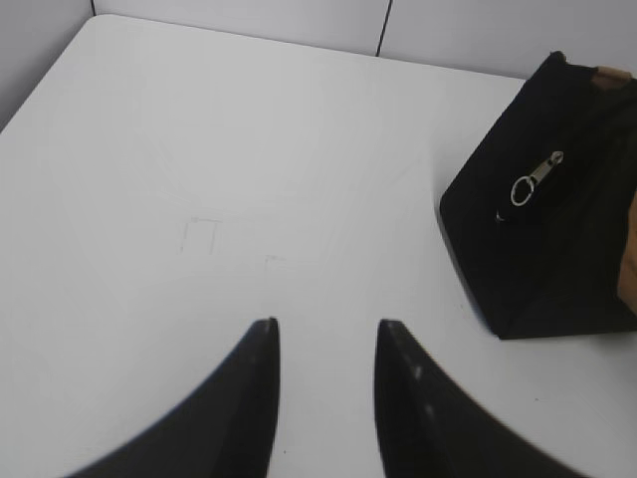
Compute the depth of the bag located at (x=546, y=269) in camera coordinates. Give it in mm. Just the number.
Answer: 363
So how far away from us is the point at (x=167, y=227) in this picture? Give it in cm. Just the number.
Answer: 44.9
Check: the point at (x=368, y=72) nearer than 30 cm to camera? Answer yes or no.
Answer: No
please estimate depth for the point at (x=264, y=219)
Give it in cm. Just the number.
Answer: 47.3
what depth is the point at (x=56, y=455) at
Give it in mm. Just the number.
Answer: 312
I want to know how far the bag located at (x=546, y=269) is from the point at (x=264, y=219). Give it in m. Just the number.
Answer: 0.251
